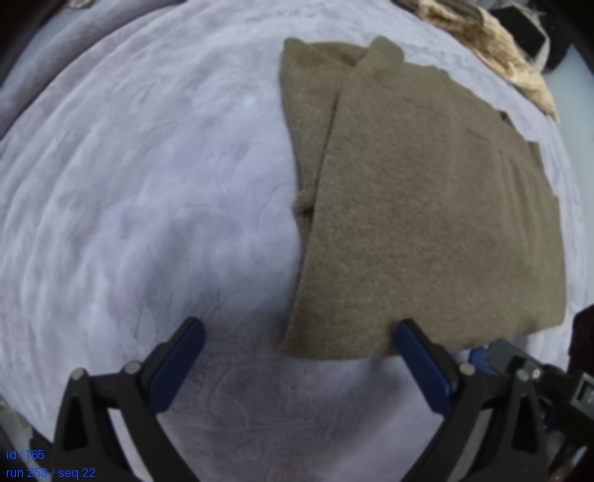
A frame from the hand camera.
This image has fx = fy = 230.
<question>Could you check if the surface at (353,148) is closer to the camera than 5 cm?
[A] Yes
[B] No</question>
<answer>B</answer>
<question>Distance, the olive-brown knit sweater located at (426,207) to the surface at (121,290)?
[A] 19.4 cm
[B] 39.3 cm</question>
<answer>A</answer>
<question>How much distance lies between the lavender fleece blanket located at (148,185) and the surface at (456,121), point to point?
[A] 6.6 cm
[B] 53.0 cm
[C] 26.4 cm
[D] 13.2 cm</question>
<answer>C</answer>
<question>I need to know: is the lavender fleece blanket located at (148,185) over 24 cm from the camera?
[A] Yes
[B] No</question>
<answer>B</answer>
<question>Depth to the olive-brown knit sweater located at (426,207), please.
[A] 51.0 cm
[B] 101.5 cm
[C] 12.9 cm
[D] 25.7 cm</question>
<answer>C</answer>
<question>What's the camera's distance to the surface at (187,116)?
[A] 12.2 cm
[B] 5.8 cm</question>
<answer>A</answer>
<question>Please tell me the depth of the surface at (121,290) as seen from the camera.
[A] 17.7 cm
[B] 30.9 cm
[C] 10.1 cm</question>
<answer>C</answer>
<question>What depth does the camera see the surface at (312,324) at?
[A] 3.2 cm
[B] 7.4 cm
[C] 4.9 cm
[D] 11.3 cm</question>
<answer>D</answer>
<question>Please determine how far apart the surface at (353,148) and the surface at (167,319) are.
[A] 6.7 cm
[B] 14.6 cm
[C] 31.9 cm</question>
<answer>B</answer>
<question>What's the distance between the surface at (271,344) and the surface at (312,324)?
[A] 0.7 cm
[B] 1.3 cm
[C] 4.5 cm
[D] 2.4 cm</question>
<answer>D</answer>
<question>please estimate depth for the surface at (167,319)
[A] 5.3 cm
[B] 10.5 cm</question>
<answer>B</answer>
